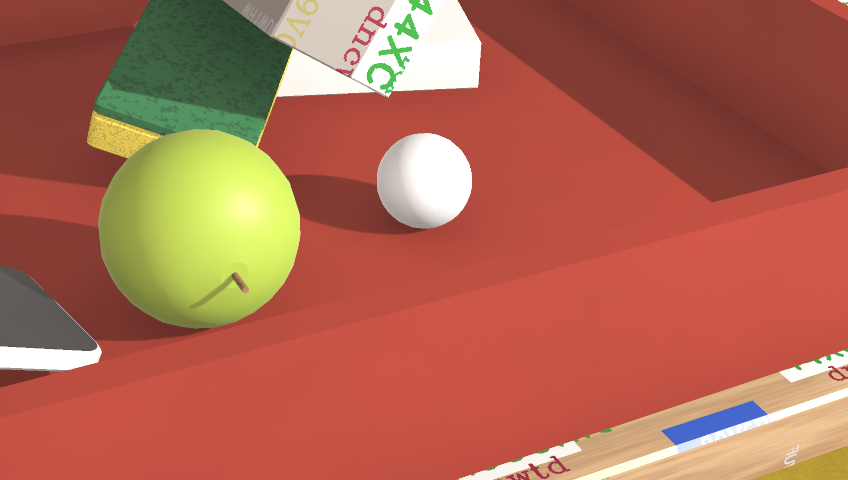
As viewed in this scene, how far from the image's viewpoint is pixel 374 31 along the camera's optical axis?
1.825 ft

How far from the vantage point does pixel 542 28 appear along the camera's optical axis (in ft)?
2.524

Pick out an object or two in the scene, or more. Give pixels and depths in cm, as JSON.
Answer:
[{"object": "ball", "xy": [424, 180], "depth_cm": 55.8}]

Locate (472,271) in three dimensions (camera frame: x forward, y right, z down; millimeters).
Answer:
(426, 15, 10)

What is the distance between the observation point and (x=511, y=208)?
0.601 metres

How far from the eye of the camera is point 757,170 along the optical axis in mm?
641

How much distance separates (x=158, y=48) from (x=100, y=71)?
10.3cm

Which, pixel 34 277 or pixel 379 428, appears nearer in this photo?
pixel 379 428

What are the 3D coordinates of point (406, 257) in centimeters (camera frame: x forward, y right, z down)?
(56.4, -0.7, 0.7)

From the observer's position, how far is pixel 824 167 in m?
0.645

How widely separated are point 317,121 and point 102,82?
113mm

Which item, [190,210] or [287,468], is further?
[190,210]

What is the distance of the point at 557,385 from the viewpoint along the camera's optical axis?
45.7cm

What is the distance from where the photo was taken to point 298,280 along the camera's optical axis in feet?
1.792

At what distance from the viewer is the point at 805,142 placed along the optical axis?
0.652m

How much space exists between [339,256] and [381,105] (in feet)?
0.455

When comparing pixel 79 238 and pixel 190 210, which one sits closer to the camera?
pixel 190 210

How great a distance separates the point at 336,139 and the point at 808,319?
0.794 feet
